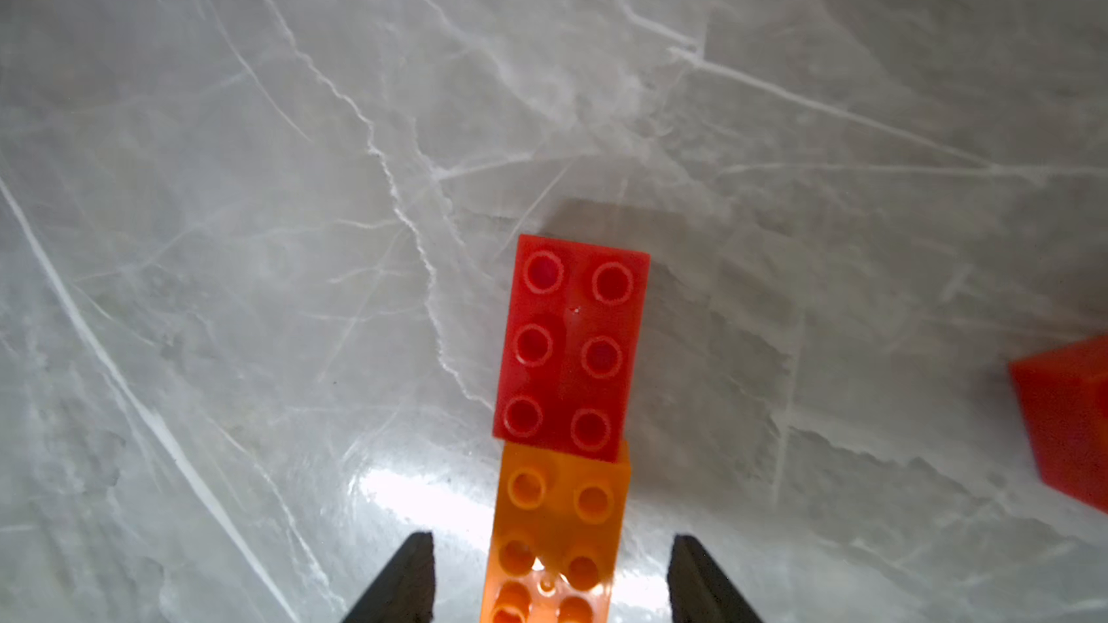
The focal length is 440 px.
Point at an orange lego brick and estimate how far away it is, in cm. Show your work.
Location: (562, 493)
Edges: (492, 533), (616, 553)
Size in the image = sqrt((616 - 492)**2 + (553 - 533)**2) = 126 px
Physical size ~ 3.1 cm
Depth = focal length * physical size / size in the image = 440 * 3.1 / 126 = 10.8 cm
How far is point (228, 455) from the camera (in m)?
0.140
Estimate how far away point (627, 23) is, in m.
0.119
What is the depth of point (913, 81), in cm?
11.2
